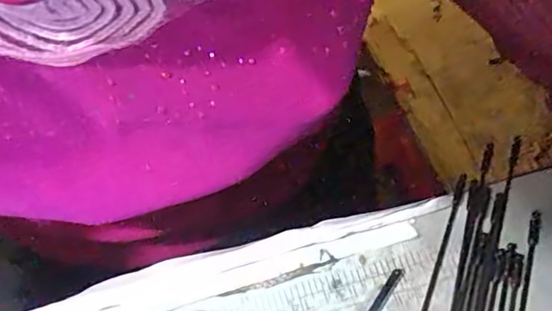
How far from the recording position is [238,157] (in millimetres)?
275

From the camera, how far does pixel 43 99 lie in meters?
0.23

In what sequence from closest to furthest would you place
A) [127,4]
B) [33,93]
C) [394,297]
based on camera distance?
[127,4] < [33,93] < [394,297]

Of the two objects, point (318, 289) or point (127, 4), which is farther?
point (318, 289)

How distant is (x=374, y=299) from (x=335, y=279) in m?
0.02

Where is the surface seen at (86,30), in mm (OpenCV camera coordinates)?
(-80, -53, 218)

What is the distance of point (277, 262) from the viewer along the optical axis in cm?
26.1

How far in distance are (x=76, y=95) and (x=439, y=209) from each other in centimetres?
18.7

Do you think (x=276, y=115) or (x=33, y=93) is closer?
(x=33, y=93)

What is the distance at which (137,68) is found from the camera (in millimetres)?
238

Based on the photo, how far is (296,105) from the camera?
0.25m

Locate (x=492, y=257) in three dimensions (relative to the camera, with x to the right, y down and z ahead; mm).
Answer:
(106, 50, 257)

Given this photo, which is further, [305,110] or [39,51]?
[305,110]

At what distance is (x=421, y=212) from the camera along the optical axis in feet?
0.88

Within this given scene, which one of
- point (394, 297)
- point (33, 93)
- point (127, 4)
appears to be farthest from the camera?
point (394, 297)

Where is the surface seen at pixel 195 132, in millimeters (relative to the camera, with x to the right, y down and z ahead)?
(-40, -12, 259)

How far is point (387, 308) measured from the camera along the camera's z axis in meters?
0.25

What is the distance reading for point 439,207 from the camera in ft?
0.88

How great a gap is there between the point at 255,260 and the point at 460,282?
101 mm

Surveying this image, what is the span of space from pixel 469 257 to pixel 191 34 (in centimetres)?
17.2

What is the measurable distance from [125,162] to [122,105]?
0.119ft

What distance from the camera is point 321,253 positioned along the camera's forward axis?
260mm

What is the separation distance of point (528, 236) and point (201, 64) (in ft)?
0.59
